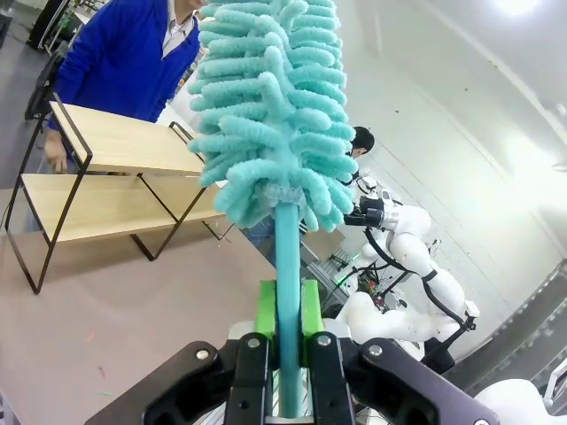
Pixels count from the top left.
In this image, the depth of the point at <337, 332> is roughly 0.11 m.
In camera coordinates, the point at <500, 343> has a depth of 2.89 m.
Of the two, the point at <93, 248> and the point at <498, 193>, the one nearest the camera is the point at <93, 248>.
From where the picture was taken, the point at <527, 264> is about 3.03 m away.
